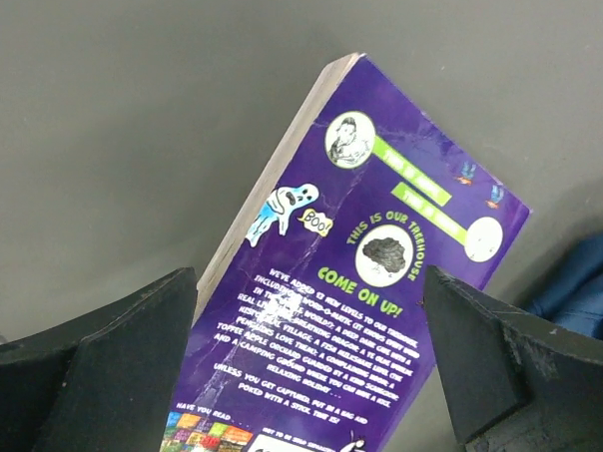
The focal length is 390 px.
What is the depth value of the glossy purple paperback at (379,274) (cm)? 17.9 centimetres.
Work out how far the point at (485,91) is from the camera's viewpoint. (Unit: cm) 20.0 centimetres.
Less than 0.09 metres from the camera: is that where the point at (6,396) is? Yes.
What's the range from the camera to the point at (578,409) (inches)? 2.4 inches.
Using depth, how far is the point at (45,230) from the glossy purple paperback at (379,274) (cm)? 14.4 centimetres.
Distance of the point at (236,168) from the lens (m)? 0.176 metres.
